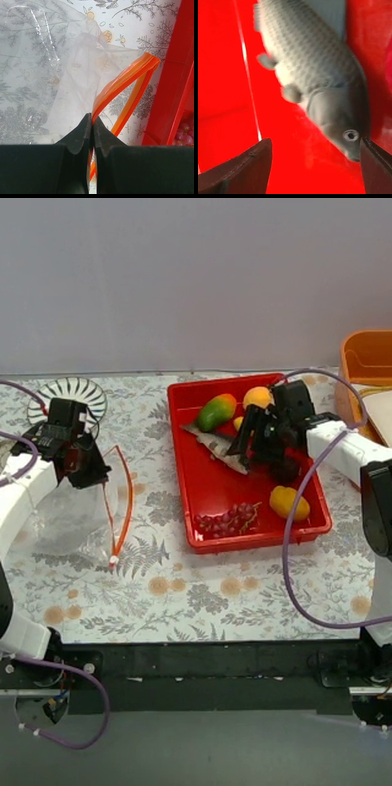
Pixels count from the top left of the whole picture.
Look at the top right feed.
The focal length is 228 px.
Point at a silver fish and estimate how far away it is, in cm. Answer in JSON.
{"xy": [311, 60], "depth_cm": 15.4}
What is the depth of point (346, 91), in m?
0.151
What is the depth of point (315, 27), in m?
0.157
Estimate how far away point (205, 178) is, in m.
0.083
